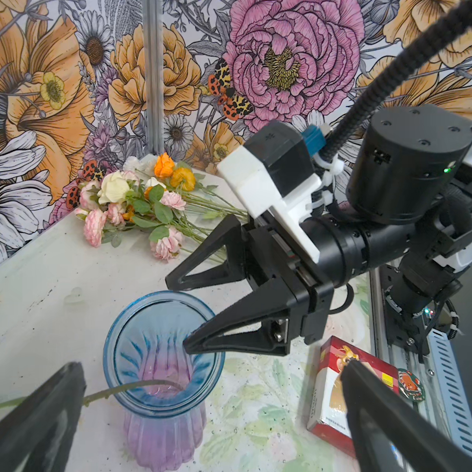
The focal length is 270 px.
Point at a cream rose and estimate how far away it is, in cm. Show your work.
Position in the image: (114, 187)
Edges: (112, 172), (114, 202)
Apparent size = √((114 − 112)² + (202 − 172)²) = 30 px
Real size ≈ 6.3 cm
Depth = focal length × real size ÷ apparent size = 270 × 6.3 ÷ 30 = 56.7 cm
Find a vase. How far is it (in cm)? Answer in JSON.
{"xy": [143, 351], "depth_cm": 25.0}
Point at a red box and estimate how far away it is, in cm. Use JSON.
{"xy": [327, 423], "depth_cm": 35.2}
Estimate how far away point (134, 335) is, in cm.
24.6
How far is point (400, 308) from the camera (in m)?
0.53
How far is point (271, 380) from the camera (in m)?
0.43
